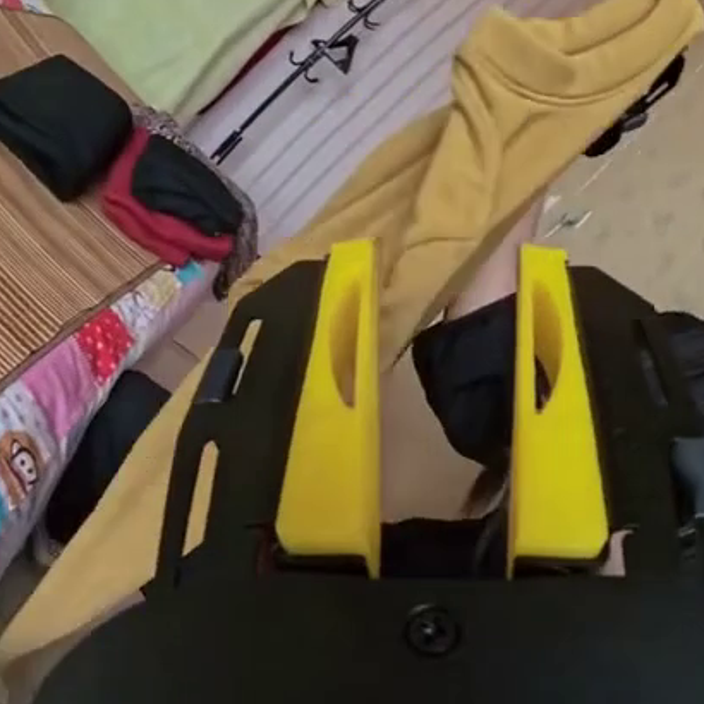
Q: How far is the spot at pixel column 267, row 88 from me, looking through this camera?
A: 2.16 metres
Q: The spot at pixel column 170, row 217 or the spot at pixel column 294, row 67, farther from camera?
A: the spot at pixel column 294, row 67
Q: What distance separates the spot at pixel column 121, row 385 from the spot at pixel column 294, row 67?
A: 2.06 metres
Q: depth from camera for the spot at pixel column 121, row 385
A: 0.63 metres
Q: i need the depth for the spot at pixel column 423, row 105
A: 2.27 metres
Q: Distance of the spot at pixel column 267, row 98 from the lens?
A: 2.18 metres
Q: How much distance lies between the spot at pixel column 267, row 98 and the spot at pixel column 52, row 268, point to point?
A: 1.94 metres
Q: how far between the spot at pixel column 423, row 105 and the spot at pixel column 170, row 217
A: 1.91 metres
